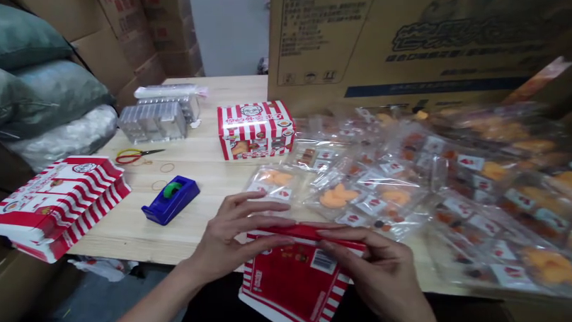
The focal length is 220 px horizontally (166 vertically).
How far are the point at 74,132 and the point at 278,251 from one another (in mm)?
1007

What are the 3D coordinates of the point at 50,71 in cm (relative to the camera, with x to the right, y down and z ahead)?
(-83.2, -43.4, 66.4)

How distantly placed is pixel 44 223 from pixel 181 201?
269 mm

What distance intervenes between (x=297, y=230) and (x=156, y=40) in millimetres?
2099

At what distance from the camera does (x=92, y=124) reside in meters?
0.810

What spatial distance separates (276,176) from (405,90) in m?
0.516

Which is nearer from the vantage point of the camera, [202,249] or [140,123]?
[202,249]

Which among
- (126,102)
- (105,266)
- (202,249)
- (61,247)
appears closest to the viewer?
(202,249)

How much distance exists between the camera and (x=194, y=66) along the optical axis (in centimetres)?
177.0

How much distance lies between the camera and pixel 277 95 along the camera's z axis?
725 millimetres

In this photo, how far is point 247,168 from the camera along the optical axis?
64.7 cm

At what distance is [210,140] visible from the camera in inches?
29.59

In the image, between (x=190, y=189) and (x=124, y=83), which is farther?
(x=124, y=83)

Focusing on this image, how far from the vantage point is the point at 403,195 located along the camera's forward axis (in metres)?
0.558

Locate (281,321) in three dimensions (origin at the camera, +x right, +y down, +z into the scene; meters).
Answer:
(-0.004, 0.322, 0.315)

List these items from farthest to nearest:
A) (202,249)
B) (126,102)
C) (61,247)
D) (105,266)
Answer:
(126,102) → (105,266) → (61,247) → (202,249)

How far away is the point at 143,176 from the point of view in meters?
0.582

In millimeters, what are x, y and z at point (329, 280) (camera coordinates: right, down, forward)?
(52, 195, 274)

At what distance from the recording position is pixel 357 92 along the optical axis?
77.4cm

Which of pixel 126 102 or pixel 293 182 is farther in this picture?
pixel 126 102

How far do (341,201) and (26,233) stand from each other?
0.658 m

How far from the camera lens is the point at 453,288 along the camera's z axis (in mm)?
437

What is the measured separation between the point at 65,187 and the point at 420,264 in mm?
761
